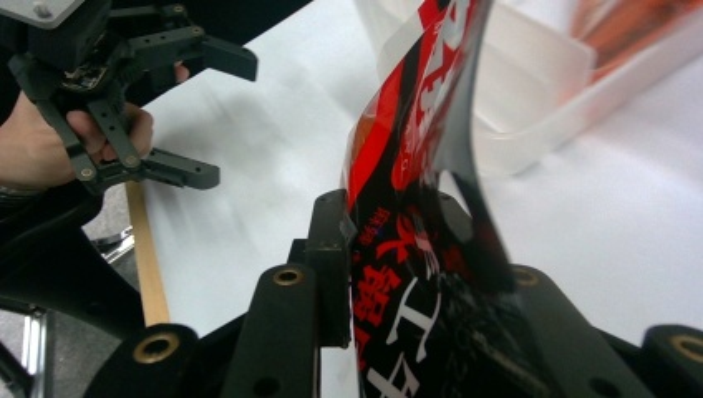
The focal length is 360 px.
Question: I'd like the distance from the camera to the surface at x=256, y=312. Reply in plain English.
Answer: The camera is 6.3 centimetres from the surface at x=256, y=312.

Question: How much deeper does the surface at x=317, y=60 sit in the image than the surface at x=541, y=247? Reply in plain English.
Answer: Around 14.4 centimetres, I think.

Question: Is the separation between the surface at x=166, y=204 and the camera under 16 centimetres?
Answer: No.

Question: Now find how far the surface at x=256, y=312 is from the surface at x=33, y=216. Reply in plain English.
Answer: roughly 33.4 centimetres

